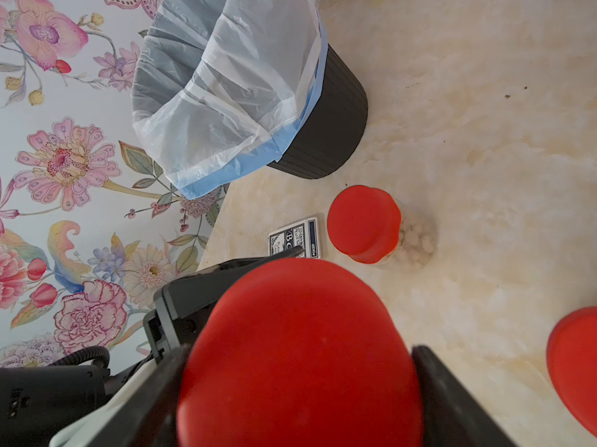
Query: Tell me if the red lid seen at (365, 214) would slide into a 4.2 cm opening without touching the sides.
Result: Nope.
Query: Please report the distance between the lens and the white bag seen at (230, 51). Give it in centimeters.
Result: 28.6 cm.
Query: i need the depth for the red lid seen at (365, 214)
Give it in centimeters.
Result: 30.0 cm.
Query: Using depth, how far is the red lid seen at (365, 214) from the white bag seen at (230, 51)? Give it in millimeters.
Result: 187 mm.
